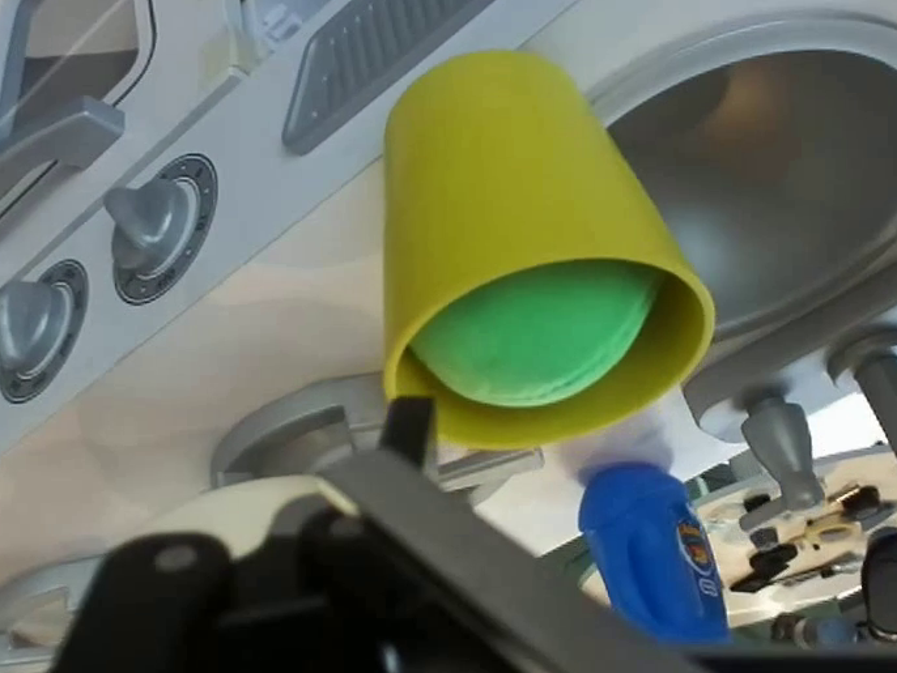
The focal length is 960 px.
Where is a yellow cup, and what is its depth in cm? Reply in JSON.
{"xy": [514, 194], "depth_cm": 20.4}
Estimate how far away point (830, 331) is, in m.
0.38
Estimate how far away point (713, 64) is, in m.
0.27
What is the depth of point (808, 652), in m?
0.10
